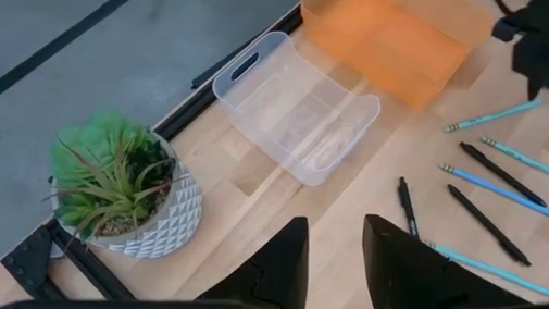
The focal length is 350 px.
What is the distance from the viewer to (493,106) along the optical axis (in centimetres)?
54.3

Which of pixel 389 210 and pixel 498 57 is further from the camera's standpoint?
pixel 498 57

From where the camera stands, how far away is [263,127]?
532mm

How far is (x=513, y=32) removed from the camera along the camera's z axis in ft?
1.367

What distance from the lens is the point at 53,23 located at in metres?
1.743

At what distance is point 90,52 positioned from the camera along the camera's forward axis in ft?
5.475

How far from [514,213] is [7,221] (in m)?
1.603

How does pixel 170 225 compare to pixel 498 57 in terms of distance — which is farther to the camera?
pixel 498 57

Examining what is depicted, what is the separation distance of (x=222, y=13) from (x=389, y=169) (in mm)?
1483

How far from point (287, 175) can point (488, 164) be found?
0.970ft

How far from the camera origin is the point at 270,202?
48.6 cm

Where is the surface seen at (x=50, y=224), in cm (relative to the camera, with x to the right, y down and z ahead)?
(-28.5, 9.0, 46.0)

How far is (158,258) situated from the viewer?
45.7 centimetres

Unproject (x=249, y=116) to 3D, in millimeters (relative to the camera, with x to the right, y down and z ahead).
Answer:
(-37, -56, 539)

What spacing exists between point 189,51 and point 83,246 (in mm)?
1344

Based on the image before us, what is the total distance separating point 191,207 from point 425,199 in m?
0.317

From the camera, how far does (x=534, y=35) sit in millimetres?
354

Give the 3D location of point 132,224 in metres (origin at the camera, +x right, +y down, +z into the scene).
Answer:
(-0.138, 0.068, 0.346)

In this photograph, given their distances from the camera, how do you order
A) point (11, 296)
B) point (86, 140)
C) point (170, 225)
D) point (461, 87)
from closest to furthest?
point (86, 140)
point (170, 225)
point (11, 296)
point (461, 87)

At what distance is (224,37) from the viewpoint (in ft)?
5.523

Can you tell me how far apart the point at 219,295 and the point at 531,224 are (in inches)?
21.53

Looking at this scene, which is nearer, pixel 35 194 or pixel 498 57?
pixel 498 57

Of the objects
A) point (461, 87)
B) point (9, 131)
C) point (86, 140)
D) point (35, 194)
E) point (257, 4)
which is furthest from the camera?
point (257, 4)
